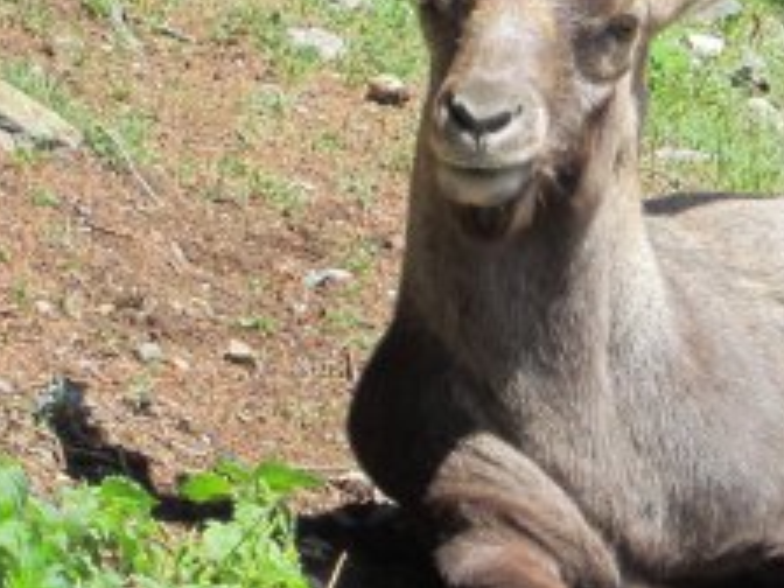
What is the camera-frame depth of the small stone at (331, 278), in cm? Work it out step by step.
Edge pixels: (302, 282), (351, 272)
Physical span across the view ~ 17.2 cm
Span in the image = sqrt((351 - 302)**2 + (282 - 272)**2) = 50 px
Focal length ~ 2780 px
Distance from the camera = focal length * physical span / span in the image = 2780 * 17.2 / 50 = 956.3 cm
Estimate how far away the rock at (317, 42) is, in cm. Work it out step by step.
Edge pixels: (288, 29), (346, 54)
Physical span across the view ~ 26.3 cm
Span in the image = sqrt((346 - 288)**2 + (54 - 29)**2) = 63 px
Distance from the camera = focal length * physical span / span in the image = 2780 * 26.3 / 63 = 1160.5 cm
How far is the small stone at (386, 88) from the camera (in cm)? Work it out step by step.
Edge pixels: (365, 94), (412, 94)
Physical span across the view ~ 19.2 cm
Span in the image = 412 - 365 = 47 px
Distance from the camera = focal length * physical span / span in the image = 2780 * 19.2 / 47 = 1135.7 cm
